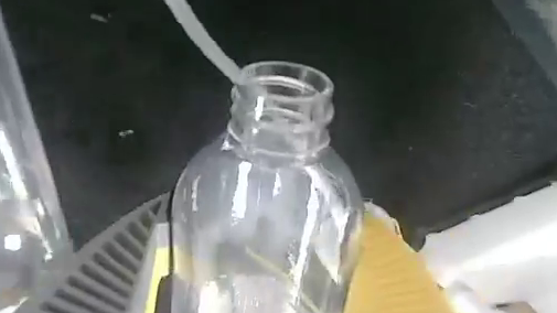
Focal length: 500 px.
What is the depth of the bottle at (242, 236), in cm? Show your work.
True span: about 4.1 cm
Edge pixels: (172, 236), (355, 236)
Apparent span = 355 - 172 = 183 px
Distance from the camera = focal length * true span / apparent span = 500 * 4.1 / 183 = 11.2 cm
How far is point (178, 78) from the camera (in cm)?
12.6
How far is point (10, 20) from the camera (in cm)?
11.0
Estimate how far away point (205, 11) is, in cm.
11.7
